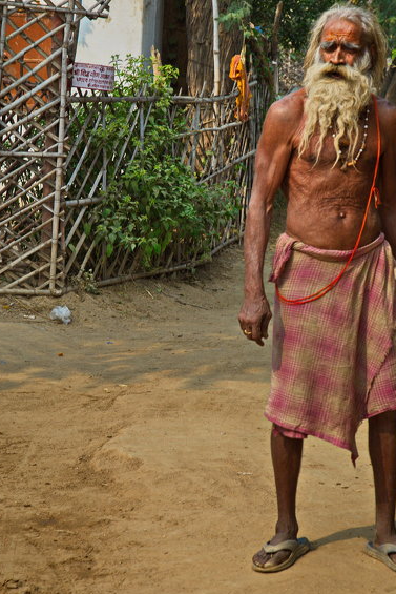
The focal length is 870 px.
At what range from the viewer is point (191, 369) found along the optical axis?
5392 mm

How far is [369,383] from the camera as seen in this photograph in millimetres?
2617

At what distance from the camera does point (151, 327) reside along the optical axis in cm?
689

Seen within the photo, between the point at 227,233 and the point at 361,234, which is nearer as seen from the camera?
the point at 361,234

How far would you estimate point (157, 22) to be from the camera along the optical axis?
10951mm

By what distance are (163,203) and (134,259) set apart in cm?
57

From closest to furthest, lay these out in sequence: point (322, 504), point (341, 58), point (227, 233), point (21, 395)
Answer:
point (341, 58) → point (322, 504) → point (21, 395) → point (227, 233)

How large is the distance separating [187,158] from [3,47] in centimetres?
257

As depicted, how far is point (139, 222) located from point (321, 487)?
4.18 meters

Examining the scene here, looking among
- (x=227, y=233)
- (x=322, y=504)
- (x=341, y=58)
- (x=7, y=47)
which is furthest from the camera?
(x=227, y=233)

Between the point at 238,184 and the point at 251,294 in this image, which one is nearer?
the point at 251,294

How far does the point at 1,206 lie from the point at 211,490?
3.89 m

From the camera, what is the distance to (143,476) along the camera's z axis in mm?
3461

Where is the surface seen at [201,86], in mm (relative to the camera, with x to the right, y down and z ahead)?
(37, -2436, 10030)

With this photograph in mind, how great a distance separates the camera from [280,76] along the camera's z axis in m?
18.1

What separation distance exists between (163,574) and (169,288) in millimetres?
5329

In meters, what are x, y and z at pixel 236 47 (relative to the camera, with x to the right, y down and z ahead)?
(0.45, -2.87, 9.95)

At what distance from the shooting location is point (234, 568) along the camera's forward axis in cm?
264

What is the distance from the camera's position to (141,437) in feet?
13.0

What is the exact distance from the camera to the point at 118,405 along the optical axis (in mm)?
4649

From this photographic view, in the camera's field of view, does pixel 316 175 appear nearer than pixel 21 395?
Yes

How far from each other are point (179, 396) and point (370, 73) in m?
2.54

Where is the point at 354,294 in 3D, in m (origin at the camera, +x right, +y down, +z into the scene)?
(0.47, -0.01, 2.60)
